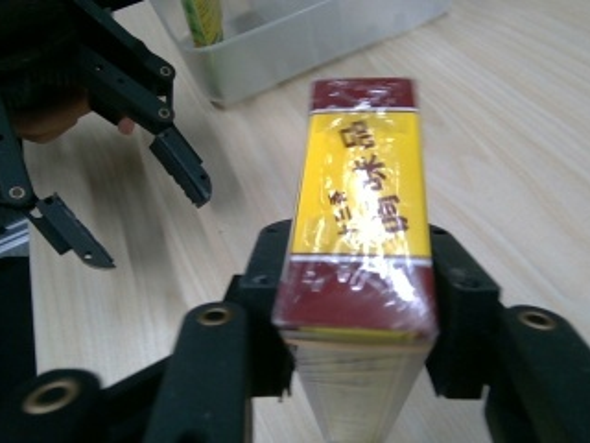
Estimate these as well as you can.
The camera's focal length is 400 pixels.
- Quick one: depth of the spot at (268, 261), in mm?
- Approximately 84 millimetres.
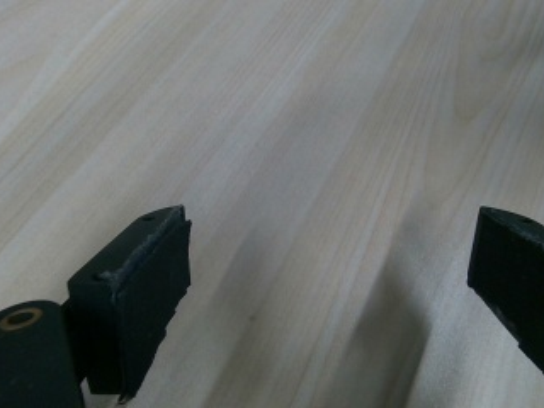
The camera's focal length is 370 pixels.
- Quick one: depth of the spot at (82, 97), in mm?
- Approximately 149 millimetres.
